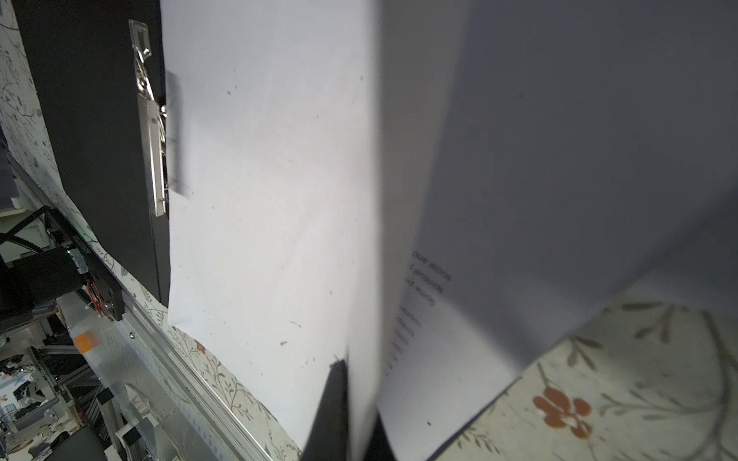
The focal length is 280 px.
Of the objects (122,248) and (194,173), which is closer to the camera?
(194,173)

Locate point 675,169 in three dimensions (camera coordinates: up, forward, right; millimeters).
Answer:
(13, 68, 70)

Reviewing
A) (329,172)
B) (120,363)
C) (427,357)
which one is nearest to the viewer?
(329,172)

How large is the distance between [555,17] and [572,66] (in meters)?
0.012

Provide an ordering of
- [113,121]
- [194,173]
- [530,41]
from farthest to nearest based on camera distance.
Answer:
[113,121] → [194,173] → [530,41]

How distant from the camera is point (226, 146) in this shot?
0.125m

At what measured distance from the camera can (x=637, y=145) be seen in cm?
7.0

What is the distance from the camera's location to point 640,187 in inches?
2.85

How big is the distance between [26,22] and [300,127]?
345 mm

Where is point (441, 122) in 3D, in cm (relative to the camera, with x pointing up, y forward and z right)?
(3.1, 8.4, 2.1)

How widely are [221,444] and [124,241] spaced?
248 millimetres

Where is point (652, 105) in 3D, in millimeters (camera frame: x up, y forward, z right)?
(27, 66, 64)

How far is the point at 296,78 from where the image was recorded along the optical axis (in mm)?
95

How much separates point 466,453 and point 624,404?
0.072m

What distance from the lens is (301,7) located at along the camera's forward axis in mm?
86

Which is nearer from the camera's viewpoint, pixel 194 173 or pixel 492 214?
pixel 492 214

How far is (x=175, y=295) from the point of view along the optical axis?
0.750 feet

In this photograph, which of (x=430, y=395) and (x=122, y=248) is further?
(x=122, y=248)

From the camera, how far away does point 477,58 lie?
0.247ft

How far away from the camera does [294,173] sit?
0.357 ft

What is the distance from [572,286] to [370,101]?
0.081 metres

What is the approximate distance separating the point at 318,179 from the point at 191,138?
0.085 meters

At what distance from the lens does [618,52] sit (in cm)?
6.6
